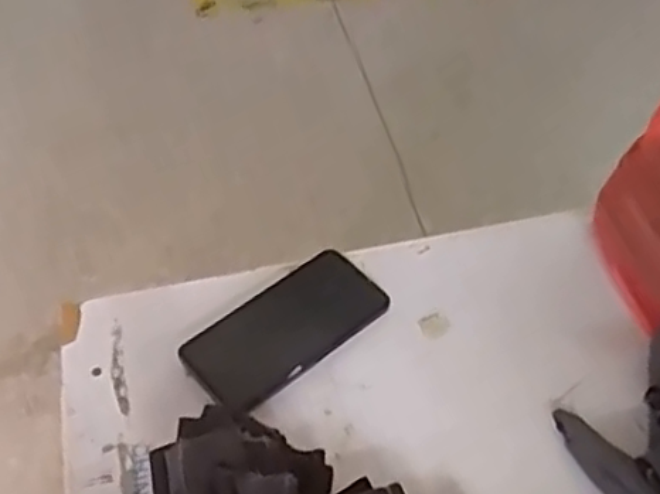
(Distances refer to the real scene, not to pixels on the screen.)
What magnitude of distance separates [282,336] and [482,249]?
0.190m

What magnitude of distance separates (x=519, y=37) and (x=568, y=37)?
0.454 feet

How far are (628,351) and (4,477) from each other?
3.758 feet

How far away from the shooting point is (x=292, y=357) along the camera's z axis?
67.6 cm

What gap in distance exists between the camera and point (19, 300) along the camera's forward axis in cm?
177.0

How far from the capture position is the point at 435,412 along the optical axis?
2.181 ft

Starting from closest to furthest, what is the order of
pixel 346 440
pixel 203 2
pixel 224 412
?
pixel 224 412, pixel 346 440, pixel 203 2

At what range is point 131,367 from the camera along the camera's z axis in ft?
2.240

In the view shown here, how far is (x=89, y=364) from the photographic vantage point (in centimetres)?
68.8

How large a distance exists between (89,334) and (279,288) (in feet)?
0.531

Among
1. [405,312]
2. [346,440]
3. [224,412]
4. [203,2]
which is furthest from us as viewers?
[203,2]

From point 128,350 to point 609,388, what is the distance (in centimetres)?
38.3

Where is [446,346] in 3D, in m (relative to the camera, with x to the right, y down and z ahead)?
(0.094, 0.080, 0.700)

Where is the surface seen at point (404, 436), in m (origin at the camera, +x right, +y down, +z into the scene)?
(0.056, 0.144, 0.654)

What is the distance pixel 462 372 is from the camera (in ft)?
2.246

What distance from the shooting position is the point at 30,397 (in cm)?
151.6

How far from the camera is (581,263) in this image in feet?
2.345

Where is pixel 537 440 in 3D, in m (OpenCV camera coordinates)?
(0.154, 0.144, 0.644)

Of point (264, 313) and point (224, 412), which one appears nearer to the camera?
point (224, 412)

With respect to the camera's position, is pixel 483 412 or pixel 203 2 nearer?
pixel 483 412

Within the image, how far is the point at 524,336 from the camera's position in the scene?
69.4 centimetres

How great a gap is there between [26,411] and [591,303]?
112.7 centimetres

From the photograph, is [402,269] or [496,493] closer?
[496,493]
